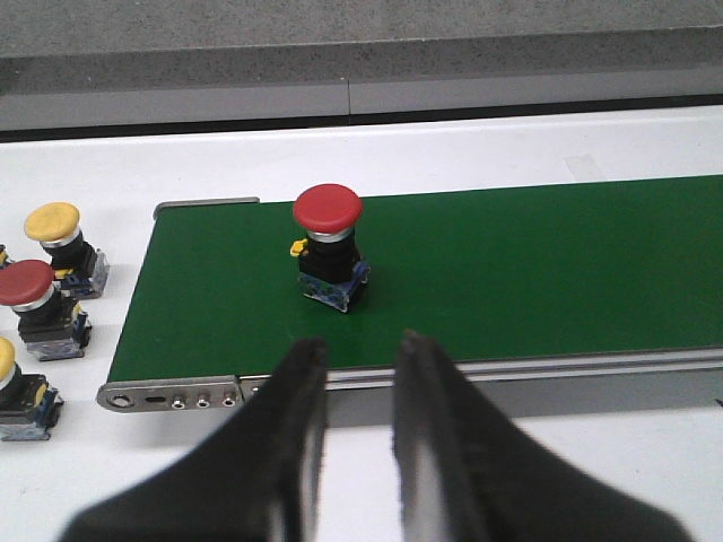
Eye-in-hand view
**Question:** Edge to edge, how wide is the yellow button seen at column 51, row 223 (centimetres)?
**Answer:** Approx. 3.7cm

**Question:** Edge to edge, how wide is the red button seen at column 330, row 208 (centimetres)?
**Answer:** Approx. 3.9cm

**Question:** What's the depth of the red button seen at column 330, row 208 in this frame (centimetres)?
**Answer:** Approx. 30.7cm

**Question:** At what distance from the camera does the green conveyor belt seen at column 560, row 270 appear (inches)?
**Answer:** Approx. 14.4in

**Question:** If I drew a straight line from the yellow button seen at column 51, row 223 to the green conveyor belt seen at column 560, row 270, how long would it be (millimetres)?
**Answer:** Approx. 357mm

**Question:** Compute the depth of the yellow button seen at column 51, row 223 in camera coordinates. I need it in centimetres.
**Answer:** Approx. 40.2cm

